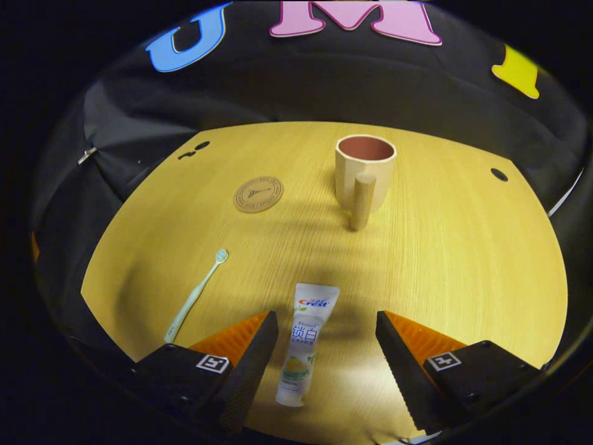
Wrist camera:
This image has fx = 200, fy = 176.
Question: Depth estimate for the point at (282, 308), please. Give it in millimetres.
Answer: About 209 millimetres

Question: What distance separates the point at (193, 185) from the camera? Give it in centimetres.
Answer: About 40.4 centimetres

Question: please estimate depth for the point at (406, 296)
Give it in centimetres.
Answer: About 18.8 centimetres

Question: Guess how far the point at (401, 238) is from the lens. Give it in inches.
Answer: About 9.4 inches

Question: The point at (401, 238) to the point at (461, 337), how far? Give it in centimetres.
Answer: About 17.5 centimetres

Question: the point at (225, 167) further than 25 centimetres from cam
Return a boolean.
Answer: True

